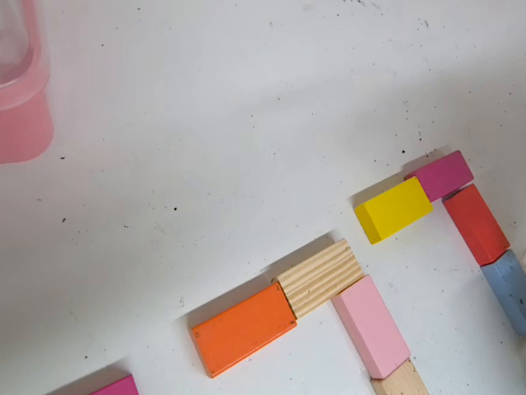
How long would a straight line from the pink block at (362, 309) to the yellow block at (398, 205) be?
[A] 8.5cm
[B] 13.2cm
A
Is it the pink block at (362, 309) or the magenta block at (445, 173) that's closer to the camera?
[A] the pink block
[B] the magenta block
A
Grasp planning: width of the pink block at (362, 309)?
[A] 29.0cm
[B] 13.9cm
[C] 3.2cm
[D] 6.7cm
C
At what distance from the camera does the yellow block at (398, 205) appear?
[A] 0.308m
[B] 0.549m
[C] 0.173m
A
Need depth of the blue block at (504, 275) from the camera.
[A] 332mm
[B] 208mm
A
